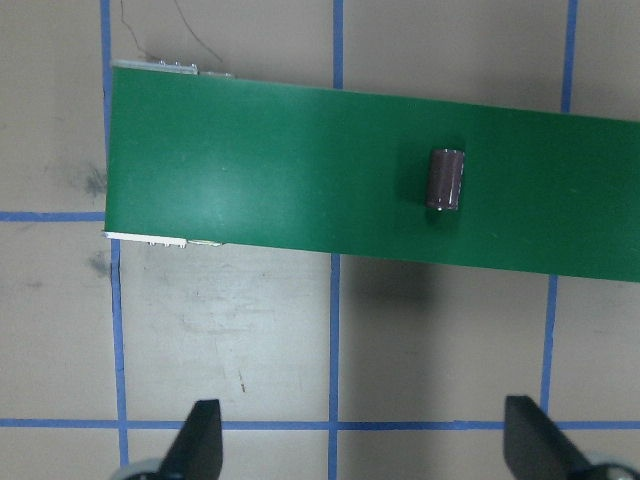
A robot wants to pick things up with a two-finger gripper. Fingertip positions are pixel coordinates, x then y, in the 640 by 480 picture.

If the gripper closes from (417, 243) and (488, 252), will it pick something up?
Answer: No

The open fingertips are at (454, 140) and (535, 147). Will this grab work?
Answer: No

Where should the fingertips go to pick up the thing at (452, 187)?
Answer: [[435, 132], [451, 227]]

